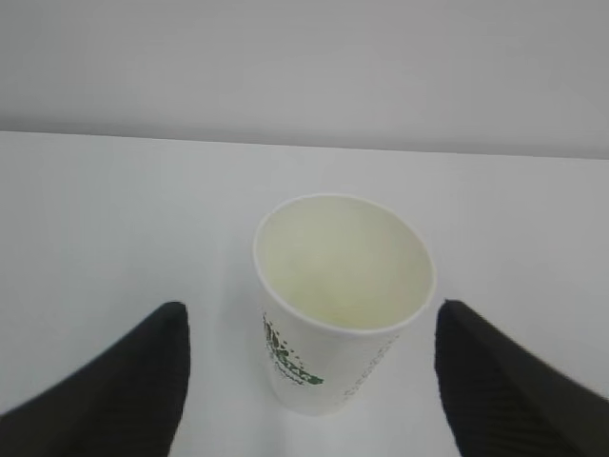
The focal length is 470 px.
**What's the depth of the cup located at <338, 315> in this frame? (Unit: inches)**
11.9 inches

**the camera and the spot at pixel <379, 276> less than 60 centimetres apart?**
yes

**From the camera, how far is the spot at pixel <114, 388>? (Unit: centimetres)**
7.8 centimetres

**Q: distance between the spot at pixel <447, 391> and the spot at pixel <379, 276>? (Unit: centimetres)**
15.1 centimetres

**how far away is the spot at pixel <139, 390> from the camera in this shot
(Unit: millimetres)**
87 millimetres

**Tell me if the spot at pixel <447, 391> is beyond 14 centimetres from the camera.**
no

